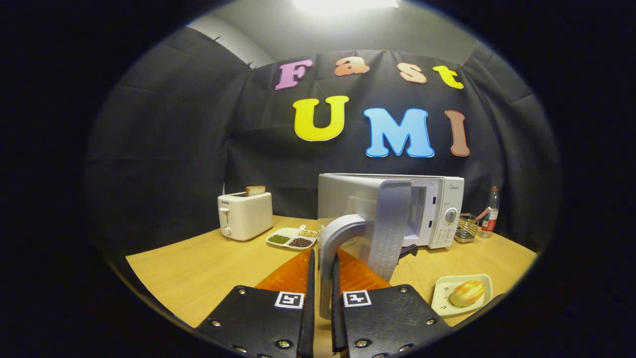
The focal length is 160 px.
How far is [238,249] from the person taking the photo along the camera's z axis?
1.237 feet

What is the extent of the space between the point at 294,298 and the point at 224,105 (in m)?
1.160

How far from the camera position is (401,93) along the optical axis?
0.671m

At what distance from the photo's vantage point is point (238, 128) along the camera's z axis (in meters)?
0.887

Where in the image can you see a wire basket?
(466,229)

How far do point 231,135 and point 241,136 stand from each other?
0.298 ft

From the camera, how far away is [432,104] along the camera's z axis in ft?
2.048

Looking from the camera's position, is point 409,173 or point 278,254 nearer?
point 278,254

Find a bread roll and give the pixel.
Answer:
(467, 292)

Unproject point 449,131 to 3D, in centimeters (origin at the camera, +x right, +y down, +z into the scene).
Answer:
(66.5, -32.2, 60.8)

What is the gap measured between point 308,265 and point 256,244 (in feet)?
1.294

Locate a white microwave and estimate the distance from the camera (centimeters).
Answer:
(442, 209), 34.2 centimeters

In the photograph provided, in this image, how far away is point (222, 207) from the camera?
45.0 centimetres

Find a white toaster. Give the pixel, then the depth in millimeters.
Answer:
(245,215), 459 millimeters

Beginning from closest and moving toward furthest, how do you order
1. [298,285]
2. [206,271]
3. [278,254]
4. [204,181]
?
[298,285], [206,271], [278,254], [204,181]

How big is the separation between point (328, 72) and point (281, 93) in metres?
0.334

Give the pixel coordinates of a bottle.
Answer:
(493, 212)

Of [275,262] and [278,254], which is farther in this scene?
[278,254]

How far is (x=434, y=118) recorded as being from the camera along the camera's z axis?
24.68 inches

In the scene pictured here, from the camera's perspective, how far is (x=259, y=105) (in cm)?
87.3

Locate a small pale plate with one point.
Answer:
[442, 298]

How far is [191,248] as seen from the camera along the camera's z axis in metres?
0.308

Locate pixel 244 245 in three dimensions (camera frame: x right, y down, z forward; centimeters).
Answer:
(-22.9, 20.4, 41.1)
